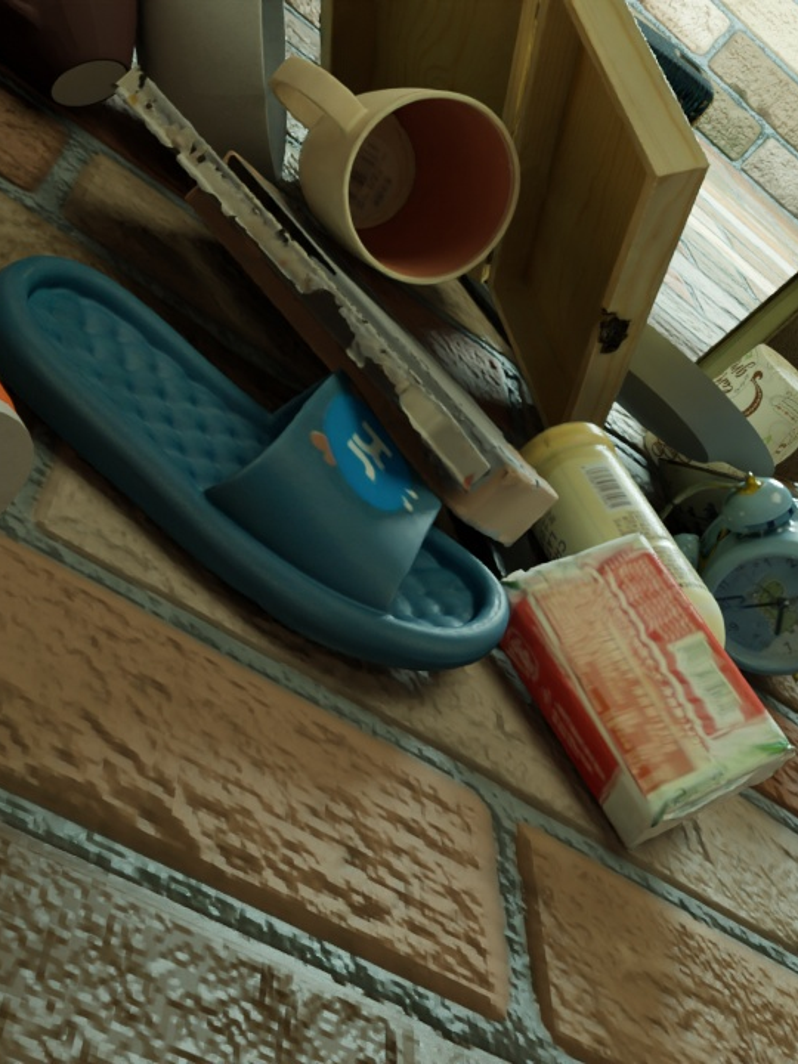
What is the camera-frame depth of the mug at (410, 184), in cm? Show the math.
Opposite edges: (298, 173), (519, 173)
Actual size parallel to the image plane: about 10.2 cm
Size in the image = 519 - 298 = 221 px
Focal length: about 1360 px
Depth = focal length * actual size / size in the image = 1360 * 10.2 / 221 = 62.8 cm
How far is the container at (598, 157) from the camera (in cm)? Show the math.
Opposite edges: (598, 0), (598, 315)
Actual size parallel to the image plane: about 21.6 cm
Size in the image = 315 - 0 = 315 px
Depth = focal length * actual size / size in the image = 1360 * 21.6 / 315 = 93.3 cm
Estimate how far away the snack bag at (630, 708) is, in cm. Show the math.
Opposite edges: (551, 560), (706, 805)
Actual size parallel to the image plane: about 11.4 cm
Size in the image = sqrt((706 - 551)^2 + (805 - 560)^2) = 290 px
Depth = focal length * actual size / size in the image = 1360 * 11.4 / 290 = 53.5 cm
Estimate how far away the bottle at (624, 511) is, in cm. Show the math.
Opposite edges: (578, 422), (722, 643)
Actual size parallel to the image plane: about 12.1 cm
Size in the image = sqrt((722 - 578)^2 + (643 - 422)^2) = 264 px
Depth = focal length * actual size / size in the image = 1360 * 12.1 / 264 = 62.3 cm
